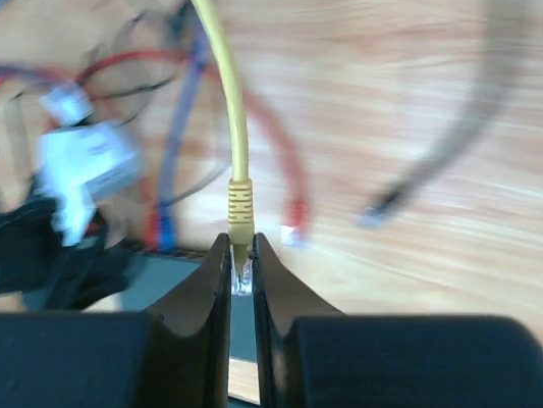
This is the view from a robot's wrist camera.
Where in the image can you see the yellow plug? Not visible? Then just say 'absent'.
242,201
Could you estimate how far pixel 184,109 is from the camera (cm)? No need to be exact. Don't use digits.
Thirty-three centimetres.
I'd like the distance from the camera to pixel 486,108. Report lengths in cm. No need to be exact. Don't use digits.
Twenty-eight centimetres.
